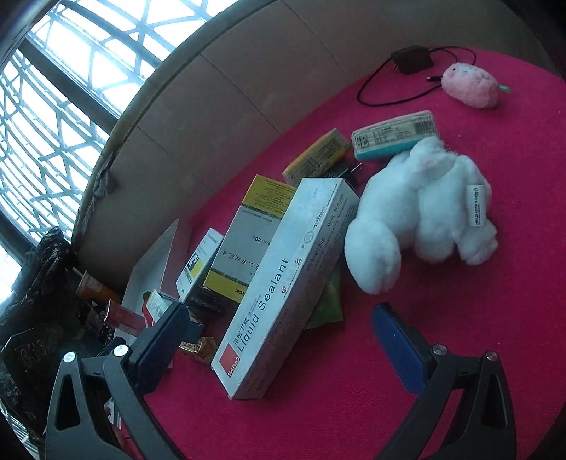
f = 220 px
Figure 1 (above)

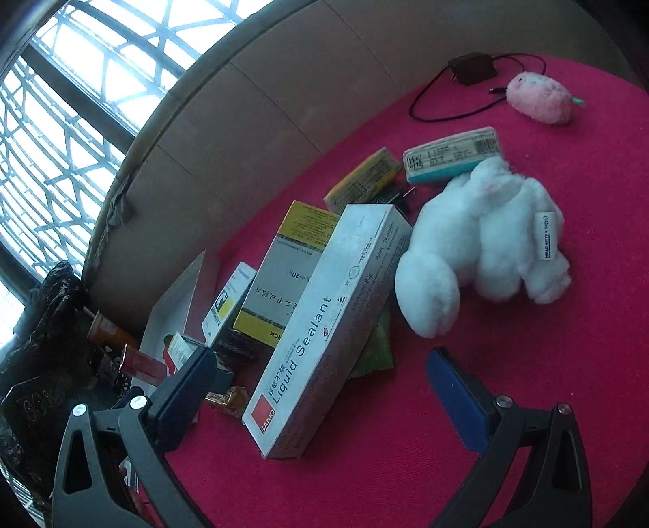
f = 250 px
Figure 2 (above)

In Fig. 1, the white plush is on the right.
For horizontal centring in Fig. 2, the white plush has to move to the left.
